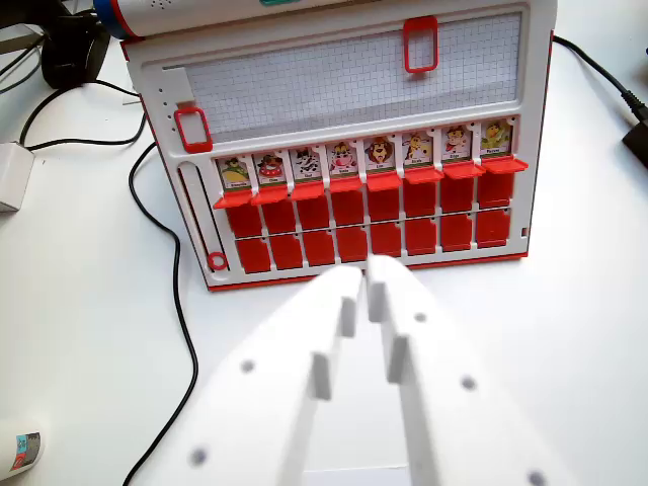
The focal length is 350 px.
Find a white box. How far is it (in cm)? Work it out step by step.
Pixel: (12, 174)
Opposite edges: (17, 144), (17, 211)
Size in the image = 211 − 144 = 67 px
Physical size ≈ 8.4 cm
Depth = focal length × physical size ÷ size in the image = 350 × 8.4 ÷ 67 = 43.9 cm
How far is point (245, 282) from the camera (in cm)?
34.4
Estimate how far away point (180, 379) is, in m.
0.324
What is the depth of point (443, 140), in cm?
28.6
